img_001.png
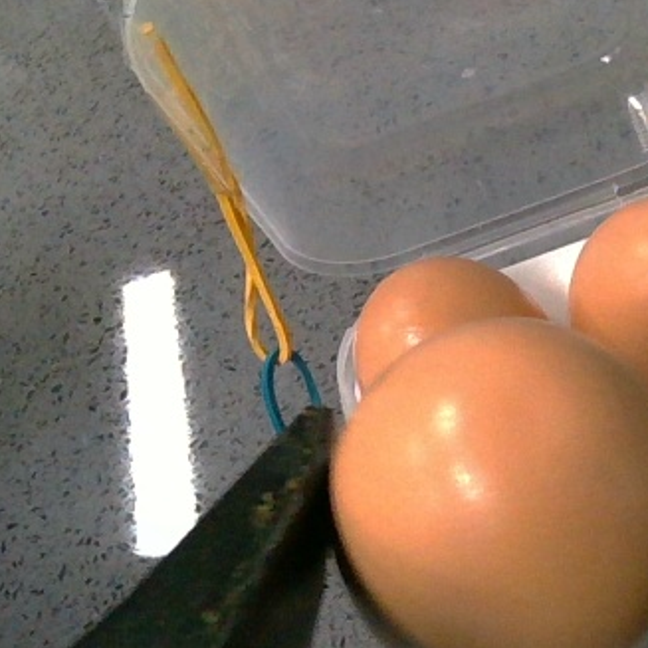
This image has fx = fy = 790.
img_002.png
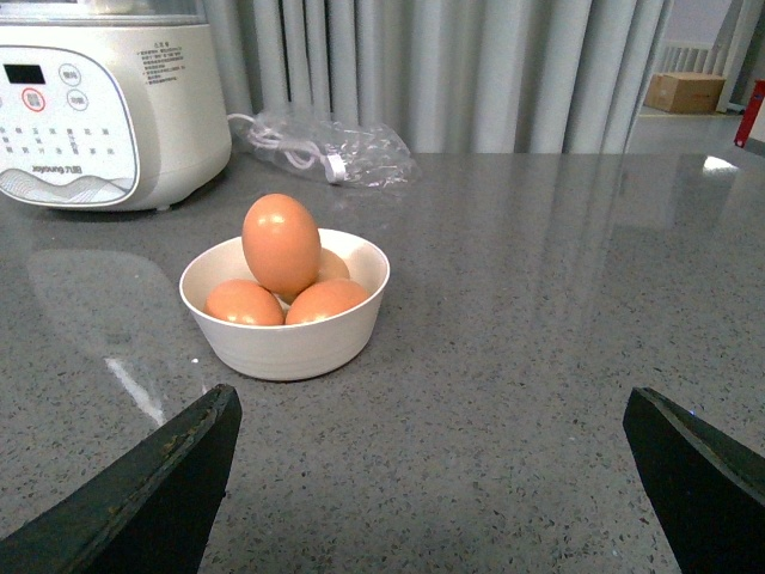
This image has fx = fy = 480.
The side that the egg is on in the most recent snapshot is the left.
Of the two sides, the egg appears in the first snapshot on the right.
